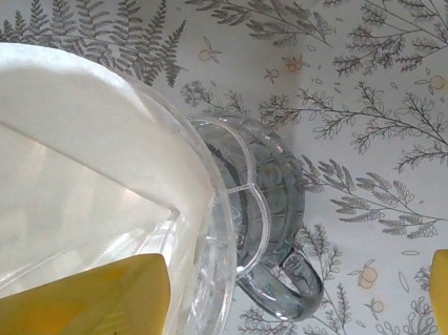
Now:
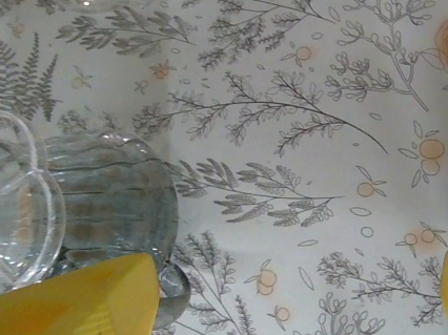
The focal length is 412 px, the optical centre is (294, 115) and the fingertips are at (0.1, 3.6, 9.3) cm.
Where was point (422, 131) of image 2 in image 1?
out of view
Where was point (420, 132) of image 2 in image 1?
out of view
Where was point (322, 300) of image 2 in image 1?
[414, 302]
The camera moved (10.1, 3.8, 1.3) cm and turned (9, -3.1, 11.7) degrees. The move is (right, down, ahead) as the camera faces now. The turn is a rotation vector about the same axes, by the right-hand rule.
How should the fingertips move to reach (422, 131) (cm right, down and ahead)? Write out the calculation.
Same point in image 1: out of view, so can't triangulate
Estimated depth ≈ 22.8 cm
Right of the camera = (x - centre x) · depth / focal length = (422 - 294) · 22.8 / 412 = 7.1 cm
Down from the camera = (y - centre y) · depth / focal length = (131 - 115) · 22.8 / 412 = 0.9 cm
Offset = (right, down, depth) - fingertips = (7.1, 0.9, 22.8) - (0.1, 3.6, 9.3) = (7.0, -2.7, 13.5) cm
Between the fingers? no
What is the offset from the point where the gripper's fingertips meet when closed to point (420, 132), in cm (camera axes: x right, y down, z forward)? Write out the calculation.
Same point in image 1: out of view, so can't triangulate
Estimated depth ≈ 22.8 cm
Right of the camera = (x - centre x) · depth / focal length = (420 - 294) · 22.8 / 412 = 7.0 cm
Down from the camera = (y - centre y) · depth / focal length = (132 - 115) · 22.8 / 412 = 0.9 cm
Offset = (right, down, depth) - fingertips = (7.0, 0.9, 22.8) - (0.1, 3.6, 9.3) = (6.9, -2.7, 13.5) cm
Between the fingers? no
